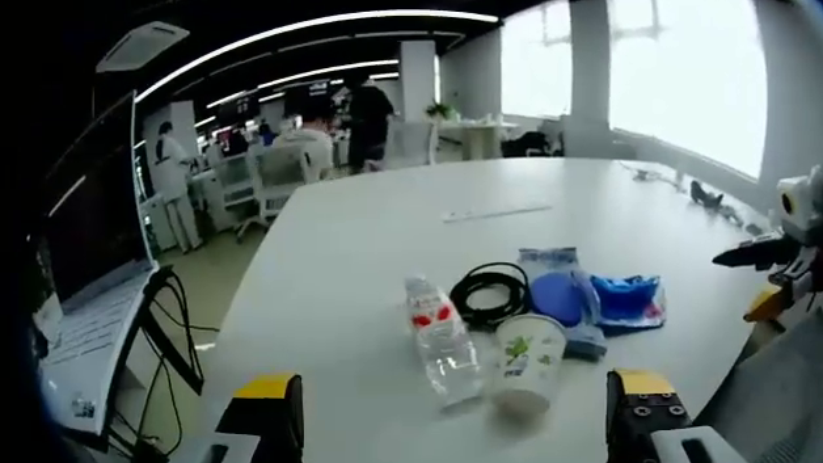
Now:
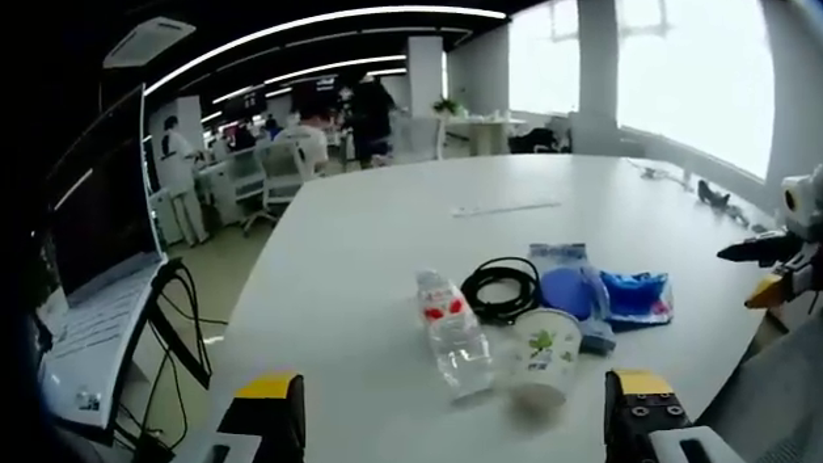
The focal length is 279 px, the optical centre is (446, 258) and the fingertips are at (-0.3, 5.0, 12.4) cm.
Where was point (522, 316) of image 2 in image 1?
[504, 323]
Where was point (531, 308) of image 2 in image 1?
[520, 314]
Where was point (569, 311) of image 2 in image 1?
[555, 317]
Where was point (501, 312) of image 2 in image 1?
[490, 319]
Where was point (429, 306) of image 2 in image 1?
[416, 313]
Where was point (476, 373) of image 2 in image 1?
[464, 380]
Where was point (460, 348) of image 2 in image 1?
[447, 355]
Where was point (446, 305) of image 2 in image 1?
[433, 312]
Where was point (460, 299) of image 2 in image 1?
[448, 306]
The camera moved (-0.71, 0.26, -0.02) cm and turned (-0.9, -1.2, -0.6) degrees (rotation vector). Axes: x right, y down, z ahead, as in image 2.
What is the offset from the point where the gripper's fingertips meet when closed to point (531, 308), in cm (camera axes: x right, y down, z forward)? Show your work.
Same point in image 1: (520, 314)
Lens distortion: small
Corrected for the turn = (520, 314) rotated by (0.9, 1.2, 0.6) degrees = (525, 311)
Parallax in x = 525 - 531 = -6 px, too small to triangulate
Estimated depth ≈ 33.7 cm
Right of the camera ≈ 10.7 cm
Down from the camera ≈ 6.4 cm
Offset = (right, down, depth) - fingertips = (10.7, 6.4, 33.7) - (-0.3, 5.0, 12.4) = (11.0, 1.4, 21.3) cm
Between the fingers? no
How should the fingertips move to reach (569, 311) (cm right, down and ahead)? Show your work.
Same point in image 1: (555, 317)
Lens distortion: small
Corrected for the turn = (555, 317) rotated by (0.9, 1.2, 0.6) degrees = (561, 314)
Parallax in x = 561 - 569 = -8 px, too small to triangulate
Estimated depth ≈ 32.7 cm
Right of the camera ≈ 15.7 cm
Down from the camera ≈ 6.7 cm
Offset = (right, down, depth) - fingertips = (15.7, 6.7, 32.7) - (-0.3, 5.0, 12.4) = (16.0, 1.7, 20.3) cm
Between the fingers? no
